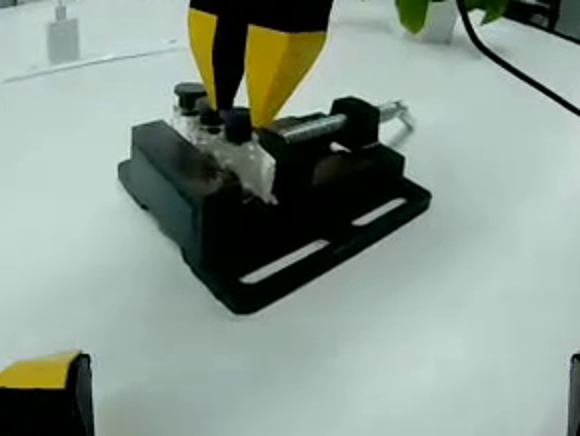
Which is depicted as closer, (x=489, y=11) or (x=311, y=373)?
(x=311, y=373)

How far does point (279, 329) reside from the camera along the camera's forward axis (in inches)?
6.79

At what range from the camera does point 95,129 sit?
0.301 m

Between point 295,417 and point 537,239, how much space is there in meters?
0.195

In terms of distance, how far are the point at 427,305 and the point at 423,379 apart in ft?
0.142

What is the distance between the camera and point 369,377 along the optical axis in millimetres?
156

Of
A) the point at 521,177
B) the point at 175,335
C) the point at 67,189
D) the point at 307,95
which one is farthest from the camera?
the point at 307,95

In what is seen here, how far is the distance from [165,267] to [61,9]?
0.367 m

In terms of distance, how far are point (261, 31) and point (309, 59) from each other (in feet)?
0.072

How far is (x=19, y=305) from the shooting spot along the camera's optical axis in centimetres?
16.0

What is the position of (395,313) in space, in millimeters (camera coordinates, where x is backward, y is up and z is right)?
(-185, -44, 47)

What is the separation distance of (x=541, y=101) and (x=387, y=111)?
0.384 meters

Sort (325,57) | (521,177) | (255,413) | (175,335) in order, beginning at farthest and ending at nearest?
(325,57), (521,177), (175,335), (255,413)

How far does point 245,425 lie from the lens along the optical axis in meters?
0.136

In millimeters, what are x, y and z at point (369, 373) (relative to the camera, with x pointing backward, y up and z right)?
(-158, -62, 30)

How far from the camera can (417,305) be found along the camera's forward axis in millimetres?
190

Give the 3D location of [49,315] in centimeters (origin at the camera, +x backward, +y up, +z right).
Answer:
(-16.0, -4.4, -10.5)

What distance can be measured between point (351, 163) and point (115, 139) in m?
0.174

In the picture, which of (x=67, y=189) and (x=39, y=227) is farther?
(x=67, y=189)

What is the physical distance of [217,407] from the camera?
0.458 feet

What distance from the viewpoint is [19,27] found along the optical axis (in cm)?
58.8

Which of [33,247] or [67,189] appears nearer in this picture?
[33,247]

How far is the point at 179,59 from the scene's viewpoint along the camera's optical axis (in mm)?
466
